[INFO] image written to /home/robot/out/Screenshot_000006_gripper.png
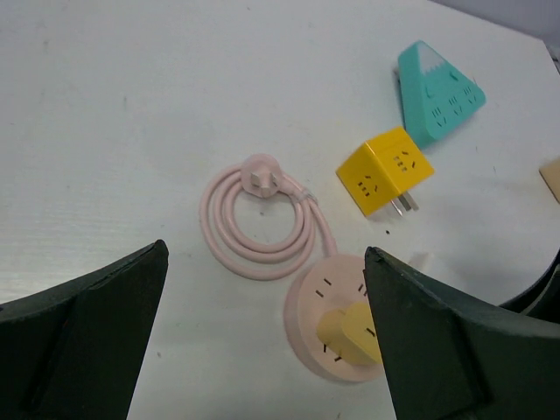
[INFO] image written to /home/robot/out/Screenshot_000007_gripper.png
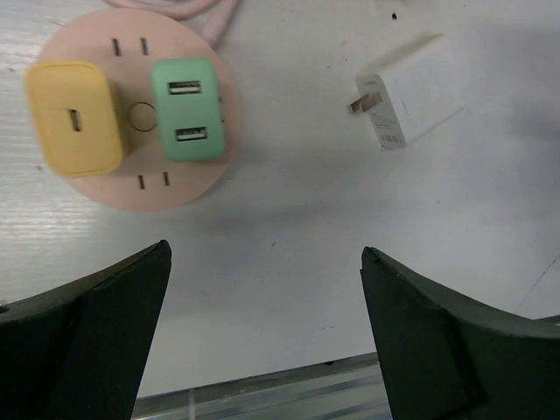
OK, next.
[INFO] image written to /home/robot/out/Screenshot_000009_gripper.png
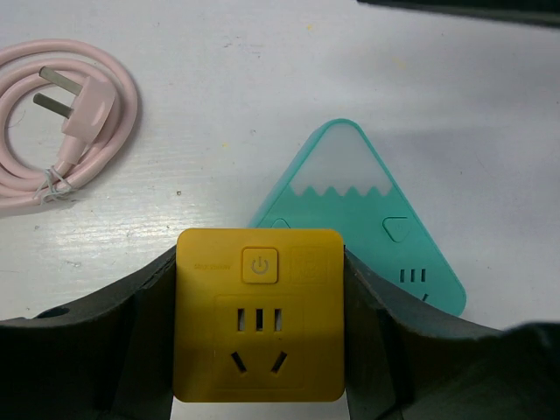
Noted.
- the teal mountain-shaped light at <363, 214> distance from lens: 183 millimetres
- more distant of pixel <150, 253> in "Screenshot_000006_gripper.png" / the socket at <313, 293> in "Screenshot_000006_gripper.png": the socket at <313, 293> in "Screenshot_000006_gripper.png"
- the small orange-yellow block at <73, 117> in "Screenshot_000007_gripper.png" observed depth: 129 millimetres
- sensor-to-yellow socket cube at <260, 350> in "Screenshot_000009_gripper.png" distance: 113 millimetres
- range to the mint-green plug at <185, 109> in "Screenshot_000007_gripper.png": 136 millimetres
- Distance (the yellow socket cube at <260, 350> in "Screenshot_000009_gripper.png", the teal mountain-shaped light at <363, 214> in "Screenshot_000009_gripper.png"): 98 millimetres
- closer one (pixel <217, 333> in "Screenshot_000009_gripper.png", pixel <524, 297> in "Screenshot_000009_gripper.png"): pixel <217, 333> in "Screenshot_000009_gripper.png"
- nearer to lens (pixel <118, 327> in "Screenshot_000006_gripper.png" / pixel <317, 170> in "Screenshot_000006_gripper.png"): pixel <118, 327> in "Screenshot_000006_gripper.png"
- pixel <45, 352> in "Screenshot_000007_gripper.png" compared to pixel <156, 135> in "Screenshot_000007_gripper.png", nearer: pixel <45, 352> in "Screenshot_000007_gripper.png"
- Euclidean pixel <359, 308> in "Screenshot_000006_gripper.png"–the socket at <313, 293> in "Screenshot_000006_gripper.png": 47 millimetres
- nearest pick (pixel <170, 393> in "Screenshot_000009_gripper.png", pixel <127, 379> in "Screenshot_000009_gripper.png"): pixel <127, 379> in "Screenshot_000009_gripper.png"
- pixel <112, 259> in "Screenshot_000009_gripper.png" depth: 209 millimetres
